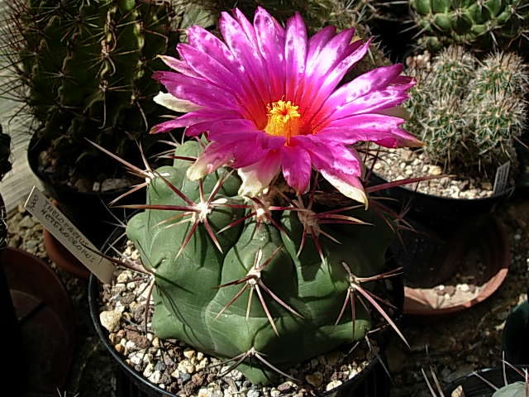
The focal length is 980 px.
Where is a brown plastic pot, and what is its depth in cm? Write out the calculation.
Location: (458, 253)
Edge pixels: (412, 314), (507, 236)
Size in the image = sqrt((507 - 412)**2 + (314 - 236)**2) = 123 px
True size ~ 6.5 cm
Distance from the camera = focal length * true size / size in the image = 980 * 6.5 / 123 = 51.8 cm
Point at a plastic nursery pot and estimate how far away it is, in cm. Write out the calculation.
Location: (439, 207)
Edge pixels: (376, 193), (493, 210)
Size in the image = sqrt((493 - 376)**2 + (210 - 193)**2) = 118 px
True size ~ 5.8 cm
Distance from the camera = focal length * true size / size in the image = 980 * 5.8 / 118 = 48.2 cm
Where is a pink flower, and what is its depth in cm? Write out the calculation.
Location: (280, 102)
Edge pixels: (154, 74), (419, 144)
Size in the image = sqrt((419 - 154)**2 + (144 - 74)**2) = 274 px
True size ~ 8.8 cm
Distance from the camera = focal length * true size / size in the image = 980 * 8.8 / 274 = 31.5 cm
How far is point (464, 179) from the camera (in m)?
0.499
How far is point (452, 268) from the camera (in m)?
0.519
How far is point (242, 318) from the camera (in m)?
0.327
